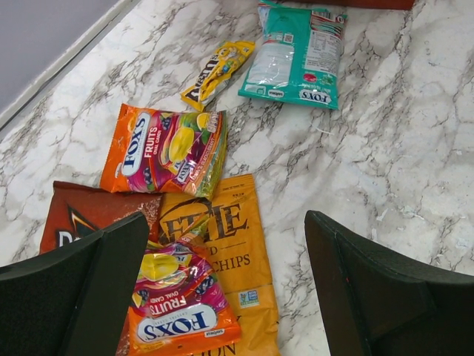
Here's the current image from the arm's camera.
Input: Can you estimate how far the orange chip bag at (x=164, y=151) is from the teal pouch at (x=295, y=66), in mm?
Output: 212 millimetres
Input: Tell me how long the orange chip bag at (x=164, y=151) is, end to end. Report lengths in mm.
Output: 167 millimetres
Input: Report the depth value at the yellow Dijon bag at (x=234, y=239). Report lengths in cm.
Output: 37.5 centimetres
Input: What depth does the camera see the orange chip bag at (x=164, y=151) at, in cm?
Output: 38.6 centimetres
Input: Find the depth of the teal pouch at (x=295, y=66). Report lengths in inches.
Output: 15.6 inches
